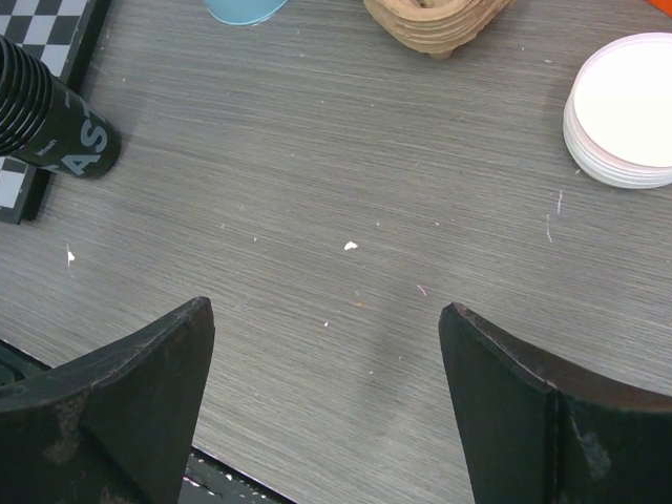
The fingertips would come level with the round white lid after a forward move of 164mm.
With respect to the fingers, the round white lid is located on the right.
